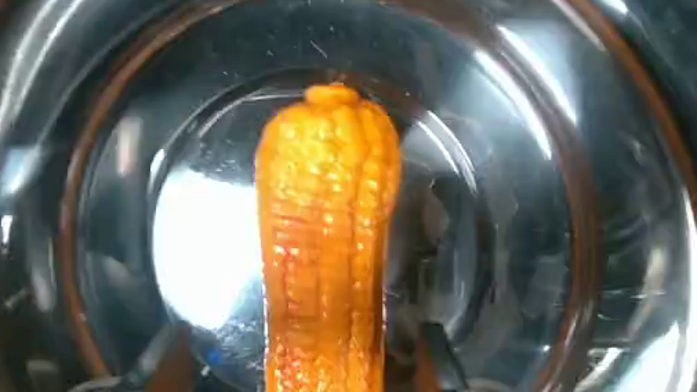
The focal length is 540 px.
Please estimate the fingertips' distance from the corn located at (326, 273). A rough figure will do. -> My estimate: 1 inch.
